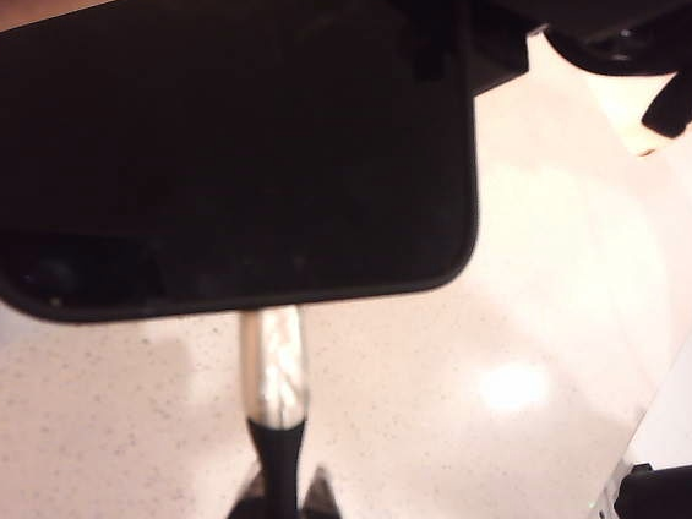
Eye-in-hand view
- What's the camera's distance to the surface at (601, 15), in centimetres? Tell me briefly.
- 10.5 centimeters from the camera.
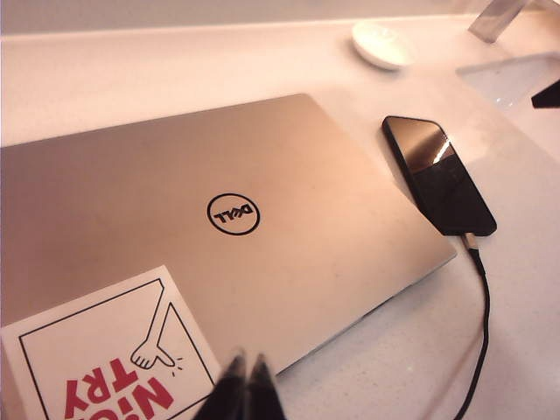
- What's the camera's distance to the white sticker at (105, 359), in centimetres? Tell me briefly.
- 21.3 centimeters from the camera.
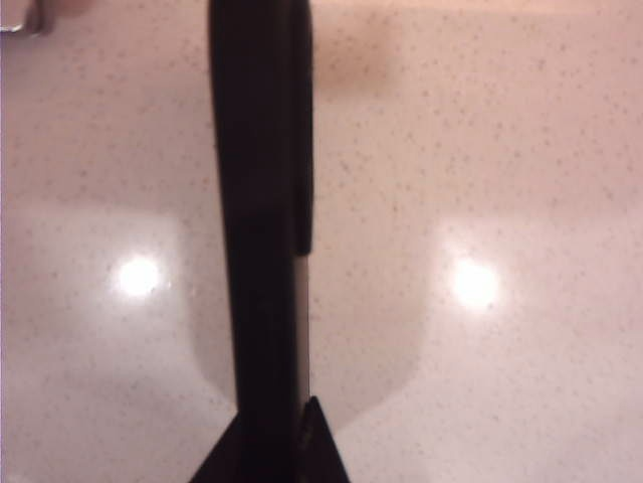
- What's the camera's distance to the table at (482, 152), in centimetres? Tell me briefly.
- 14.5 centimeters from the camera.
